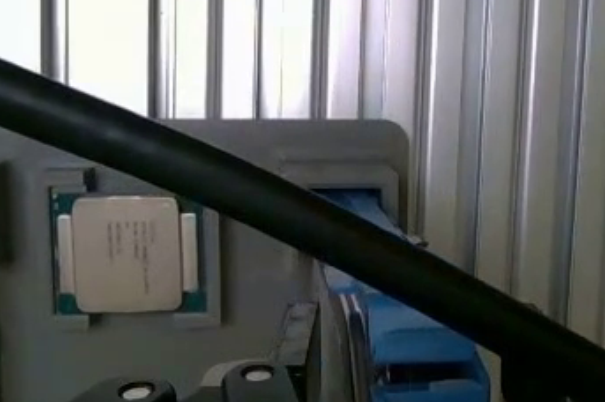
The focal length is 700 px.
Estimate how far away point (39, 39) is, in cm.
25.6
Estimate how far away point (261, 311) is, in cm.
26.6
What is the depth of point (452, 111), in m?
0.27
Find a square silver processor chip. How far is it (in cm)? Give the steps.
Position in the image: (124, 235)
Edge pixels: (124, 197), (128, 311)
Span in the image = sqrt((128 - 124)**2 + (311 - 197)**2) = 114 px
True span ~ 4.2 cm
Distance from the camera = focal length * true span / span in the image = 700 * 4.2 / 114 = 25.8 cm
